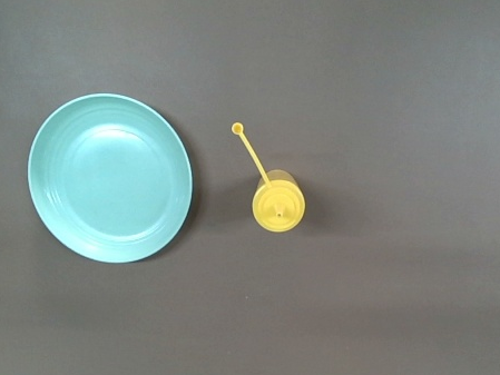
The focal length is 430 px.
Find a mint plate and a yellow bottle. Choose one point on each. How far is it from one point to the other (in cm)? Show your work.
Mint plate: pixel (111, 177), depth ≈ 52.9 cm
Yellow bottle: pixel (277, 200), depth ≈ 38.0 cm
Offset in the image plane ≈ 19.9 cm
Depth offset = 52.9 − 38.0 = 14.9 cm
Straight-line distance = √(offset in the image plane² + depth offset²) = √(19.9² + 14.9²) = 24.9 cm
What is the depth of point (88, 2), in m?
0.489
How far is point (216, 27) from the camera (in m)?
0.487
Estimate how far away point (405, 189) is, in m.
0.517
